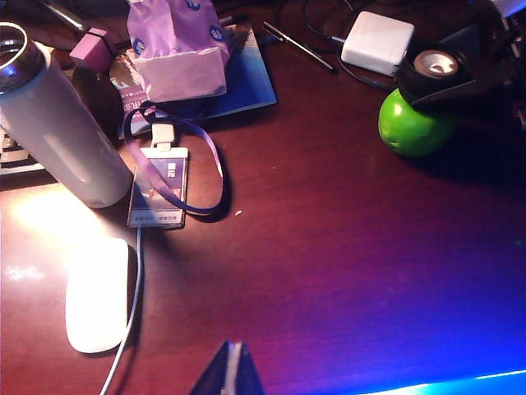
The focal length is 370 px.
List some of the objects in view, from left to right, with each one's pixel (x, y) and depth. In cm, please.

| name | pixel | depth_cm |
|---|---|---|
| silver tumbler | [40, 109] | 29.0 |
| white computer mouse | [96, 296] | 36.8 |
| white cable | [117, 357] | 34.6 |
| ID card badge | [148, 207] | 42.1 |
| purple tissue pack | [180, 47] | 41.6 |
| blue booklet | [249, 86] | 49.8 |
| metal pen | [269, 28] | 55.2 |
| white power adapter | [379, 44] | 49.3 |
| green apple | [408, 132] | 39.4 |

